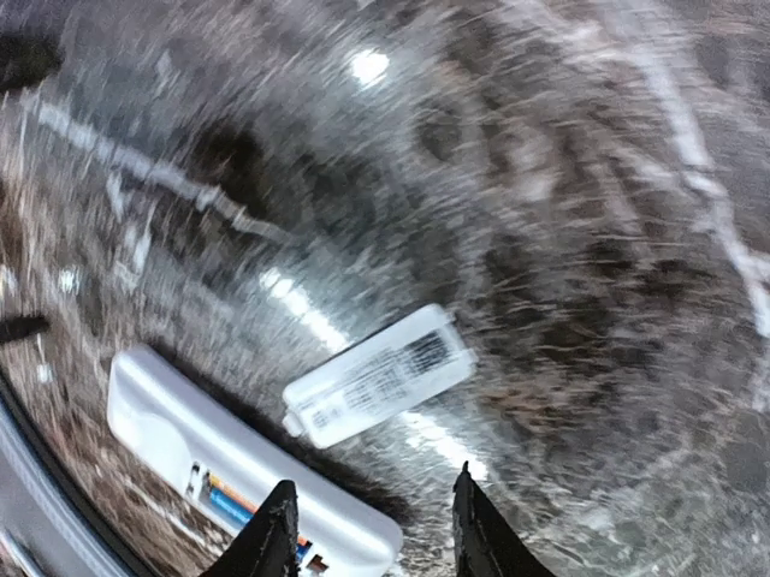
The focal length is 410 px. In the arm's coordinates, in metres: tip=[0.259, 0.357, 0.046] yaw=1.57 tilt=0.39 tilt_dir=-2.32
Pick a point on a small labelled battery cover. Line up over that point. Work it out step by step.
Small labelled battery cover: pixel (418, 357)
Where the gripper would land: (405, 435)
Offset right in the image ≈ 0.003 m
Offset up in the image ≈ 0.027 m
Image right, in the arm's axes = (cos(yaw), sin(yaw)) = (cos(1.57), sin(1.57)) = (0.001, 1.000)
Image up, in the arm's axes = (-sin(yaw), cos(yaw)) = (-1.000, 0.001)
Move = offset right × image right + offset up × image up = 0.003 × (0.001, 1.000) + 0.027 × (-1.000, 0.001) = (-0.027, 0.003) m
Goal = tip + move = (0.259, 0.357) + (-0.027, 0.003) = (0.232, 0.360) m
Distance to move = √((-0.027)² + 0.003²) = 0.027 m
Already lined up (within 0.02 m)? 0.027 ≥ 0.02, so no
